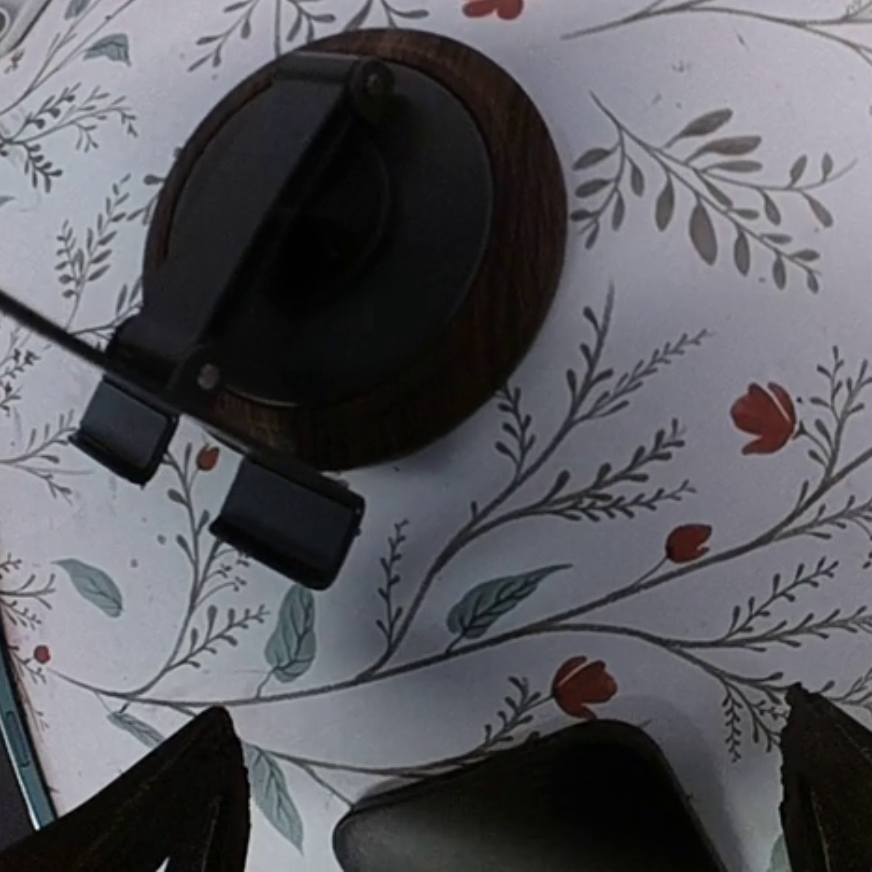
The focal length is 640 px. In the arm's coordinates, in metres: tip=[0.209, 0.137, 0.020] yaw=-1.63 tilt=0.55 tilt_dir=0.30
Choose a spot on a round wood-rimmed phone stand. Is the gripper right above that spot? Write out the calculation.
Round wood-rimmed phone stand: pixel (441, 385)
Going straight down, the gripper lands at: (530, 711)
Error right in the picture ~ -0.013 m
Error up in the picture ~ 0.059 m
Picture right, in the arm's axes = (cos(yaw), sin(yaw)) = (cos(-1.63), sin(-1.63)) = (-0.059, -0.998)
Picture up, in the arm's axes = (-sin(yaw), cos(yaw)) = (0.998, -0.059)
Move = error right * picture right + error up * picture up = -0.013 * (-0.059, -0.998) + 0.059 * (0.998, -0.059) = (0.060, 0.009) m
New position = tip + move = (0.209, 0.137) + (0.060, 0.009) = (0.269, 0.146) m
Distance to move = sqrt(0.060**2 + 0.009**2) = 0.061 m
Lined up (within 0.02 m)? 0.061 >= 0.02, so no
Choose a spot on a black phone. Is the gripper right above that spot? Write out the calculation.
Black phone: pixel (14, 798)
Going straight down, the gripper lands at: (530, 711)
Error right in the picture ~ -0.157 m
Error up in the picture ~ -0.055 m
Picture right, in the arm's axes = (cos(yaw), sin(yaw)) = (cos(-1.63), sin(-1.63)) = (-0.059, -0.998)
Picture up, in the arm's axes = (-sin(yaw), cos(yaw)) = (0.998, -0.059)
Move = error right * picture right + error up * picture up = -0.157 * (-0.059, -0.998) + (-0.055) * (0.998, -0.059) = (-0.046, 0.160) m
New position = tip + move = (0.209, 0.137) + (-0.046, 0.160) = (0.163, 0.297) m
Distance to move = sqrt((-0.046)**2 + 0.160**2) = 0.166 m
Lined up (within 0.02 m)? 0.166 >= 0.02, so no
